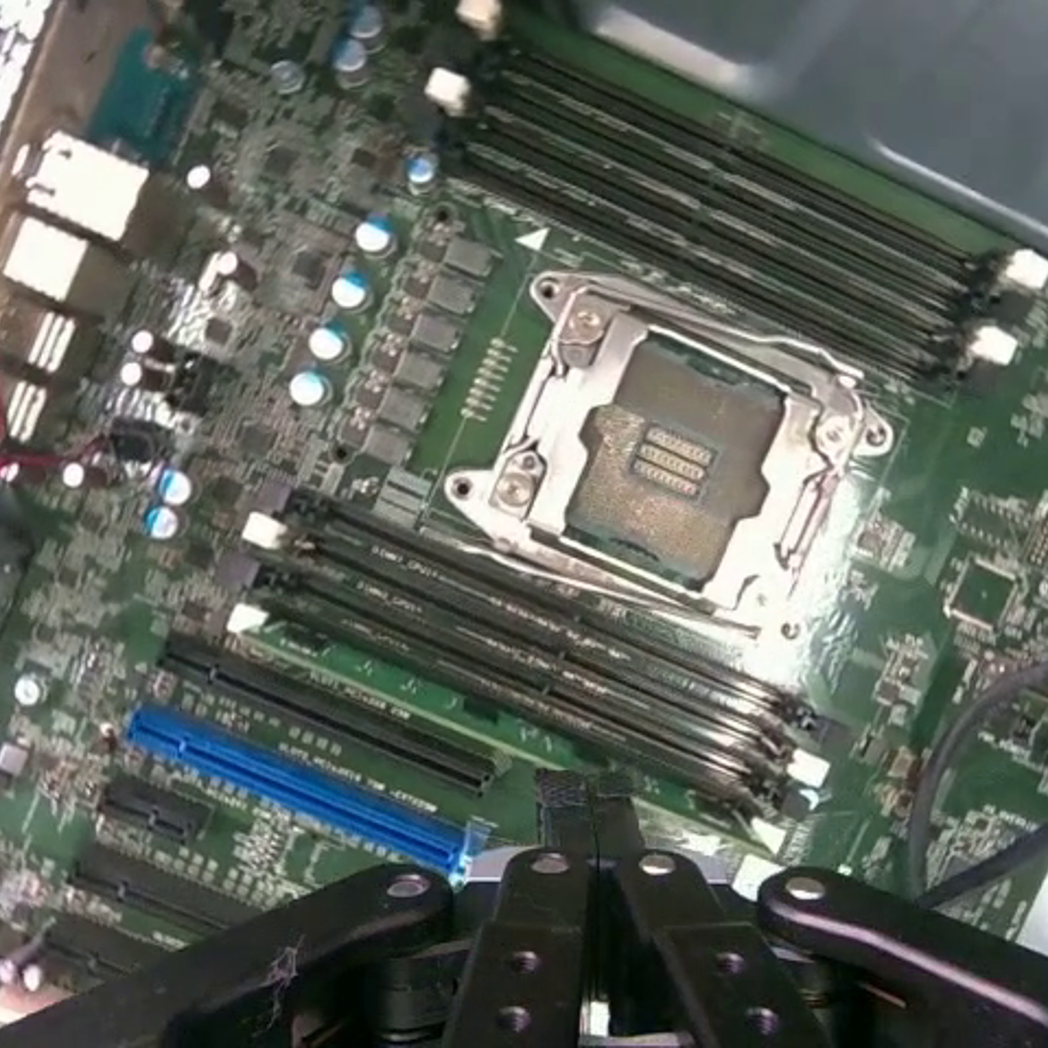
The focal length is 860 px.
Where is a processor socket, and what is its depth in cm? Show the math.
Location: (679, 445)
Edges: (622, 592), (716, 319)
Size in pixels = √((716 − 622)² + (592 − 319)²) = 289 px
Actual size ≈ 7.6 cm
Depth = focal length × actual size ÷ size in pixels = 860 × 7.6 ÷ 289 = 22.6 cm
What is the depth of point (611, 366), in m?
0.220
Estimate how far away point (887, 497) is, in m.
0.233
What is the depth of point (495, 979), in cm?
8.0
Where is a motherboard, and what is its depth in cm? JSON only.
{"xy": [539, 418], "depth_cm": 22.3}
